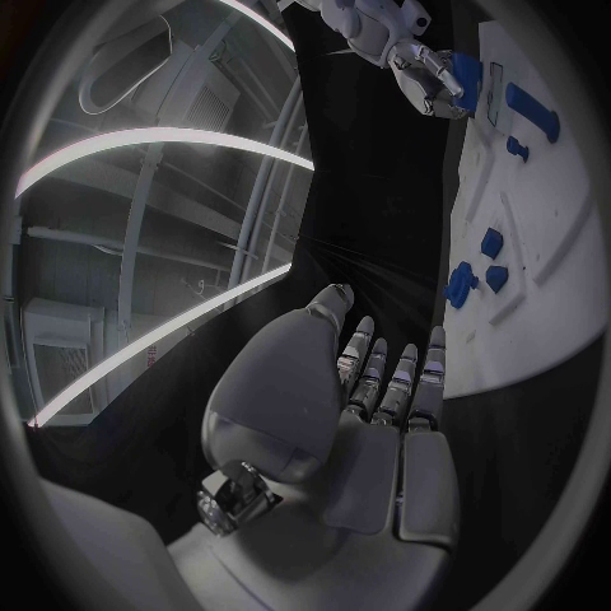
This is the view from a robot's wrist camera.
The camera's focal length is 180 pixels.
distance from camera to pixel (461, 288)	13.3 cm
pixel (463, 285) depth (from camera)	12.8 cm
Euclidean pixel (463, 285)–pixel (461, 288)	0.6 cm
